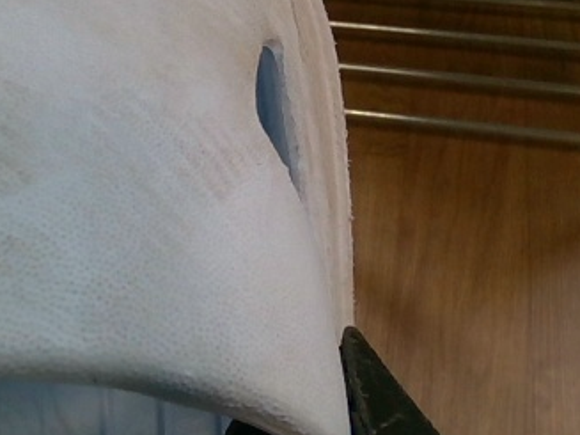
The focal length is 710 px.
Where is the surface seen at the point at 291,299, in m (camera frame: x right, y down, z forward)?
(0.000, 0.008, 0.074)

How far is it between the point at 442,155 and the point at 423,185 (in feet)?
0.13

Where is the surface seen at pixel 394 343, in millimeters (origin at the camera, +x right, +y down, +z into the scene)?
(78, 95, 540)

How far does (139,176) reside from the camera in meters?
0.06

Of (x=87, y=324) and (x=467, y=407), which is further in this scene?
(x=467, y=407)

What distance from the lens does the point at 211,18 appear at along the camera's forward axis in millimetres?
80

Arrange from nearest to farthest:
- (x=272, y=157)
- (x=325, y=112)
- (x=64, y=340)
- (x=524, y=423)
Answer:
1. (x=64, y=340)
2. (x=272, y=157)
3. (x=325, y=112)
4. (x=524, y=423)

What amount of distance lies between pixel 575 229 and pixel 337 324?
1.814 feet

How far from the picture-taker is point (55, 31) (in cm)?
6.6

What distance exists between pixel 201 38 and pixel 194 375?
36mm

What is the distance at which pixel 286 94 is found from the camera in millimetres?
93

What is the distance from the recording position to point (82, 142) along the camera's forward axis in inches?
2.46

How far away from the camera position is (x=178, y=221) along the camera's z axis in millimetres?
65

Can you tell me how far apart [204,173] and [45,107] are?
1.6 cm

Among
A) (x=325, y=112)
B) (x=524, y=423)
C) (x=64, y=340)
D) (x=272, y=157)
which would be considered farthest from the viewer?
(x=524, y=423)

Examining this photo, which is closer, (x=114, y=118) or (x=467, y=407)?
(x=114, y=118)

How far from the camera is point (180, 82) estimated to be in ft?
0.23

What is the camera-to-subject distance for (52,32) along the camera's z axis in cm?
6.6

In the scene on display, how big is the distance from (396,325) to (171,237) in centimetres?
49.9

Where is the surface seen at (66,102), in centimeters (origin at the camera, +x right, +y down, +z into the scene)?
(-2.0, -1.1, 6.3)

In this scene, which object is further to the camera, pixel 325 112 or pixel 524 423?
pixel 524 423

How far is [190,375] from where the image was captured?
0.06m

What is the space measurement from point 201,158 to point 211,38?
0.02 metres
